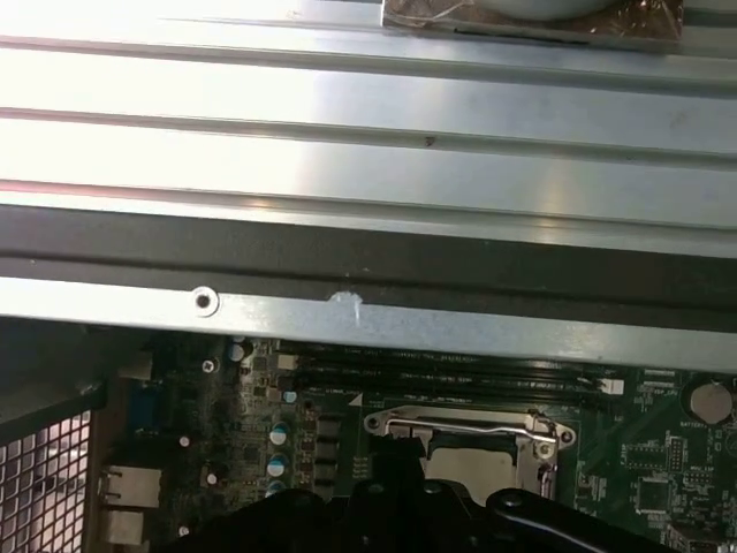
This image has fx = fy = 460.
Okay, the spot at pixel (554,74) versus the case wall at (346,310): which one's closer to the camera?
case wall at (346,310)
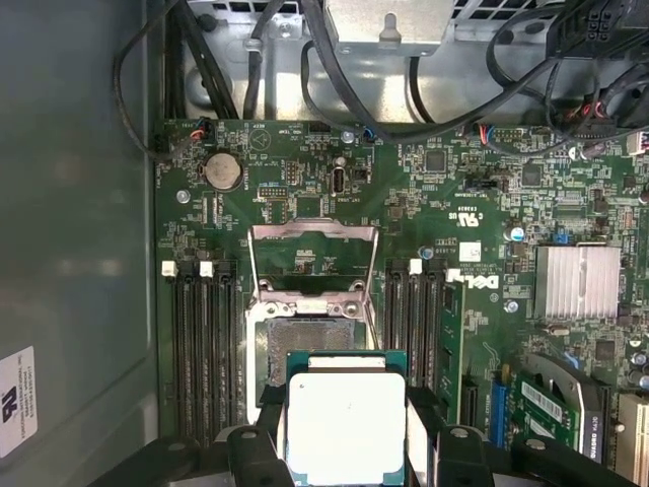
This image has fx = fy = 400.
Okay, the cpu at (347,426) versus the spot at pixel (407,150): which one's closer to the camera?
cpu at (347,426)
